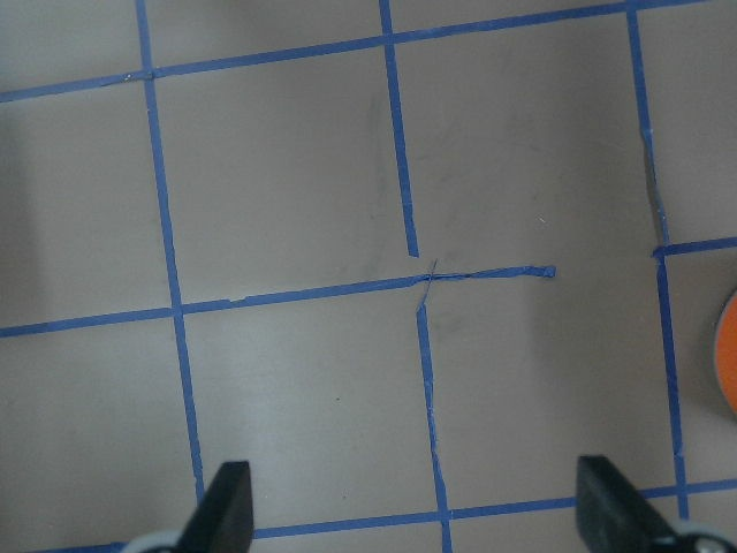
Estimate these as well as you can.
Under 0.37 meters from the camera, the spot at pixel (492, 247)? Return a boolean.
False
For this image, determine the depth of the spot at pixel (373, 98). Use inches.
21.0 inches.
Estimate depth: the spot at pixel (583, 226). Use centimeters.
52.6 centimeters.
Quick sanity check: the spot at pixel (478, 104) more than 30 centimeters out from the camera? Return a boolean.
True
